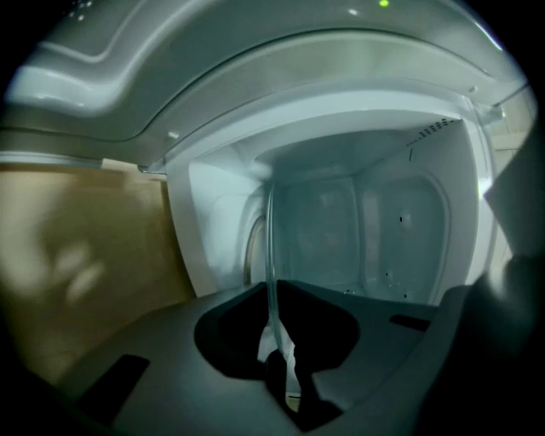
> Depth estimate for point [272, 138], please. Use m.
0.076 m.
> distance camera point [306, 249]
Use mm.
312 mm.
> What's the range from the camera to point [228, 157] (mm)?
89 mm.
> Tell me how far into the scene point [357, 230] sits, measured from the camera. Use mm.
275 mm.
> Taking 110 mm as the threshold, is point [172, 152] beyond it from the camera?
No.
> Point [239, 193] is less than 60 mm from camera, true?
No.
